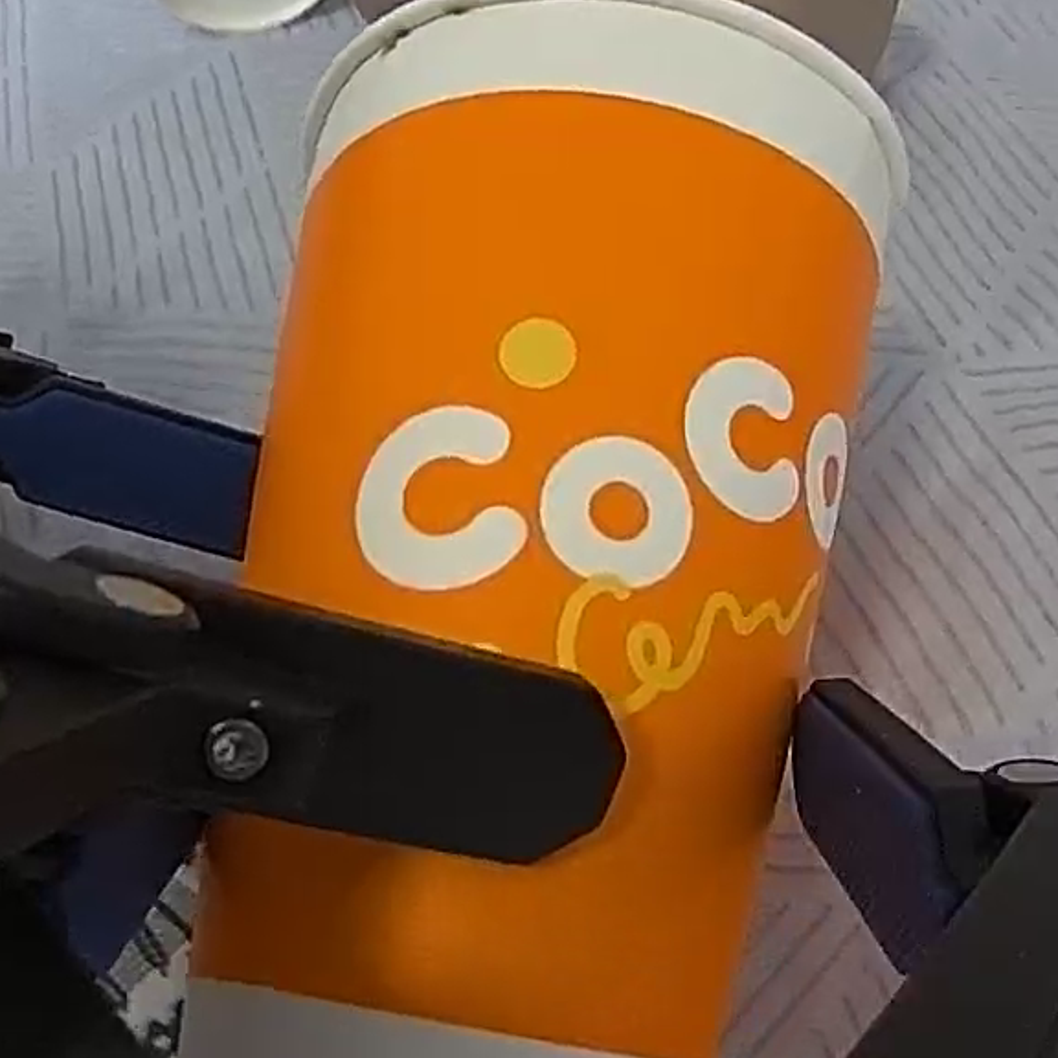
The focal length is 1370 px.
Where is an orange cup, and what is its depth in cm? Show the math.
Location: (596, 212)
Opposite edges: (252, 510), (819, 594)
Span in pixels = √((819 − 252)² + (594 − 510)²) = 573 px
True span ≈ 6.1 cm
Depth = focal length × true span ÷ span in pixels = 1370 × 6.1 ÷ 573 = 14.6 cm
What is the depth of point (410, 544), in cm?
13.1
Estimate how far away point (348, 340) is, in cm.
14.4
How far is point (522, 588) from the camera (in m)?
0.128
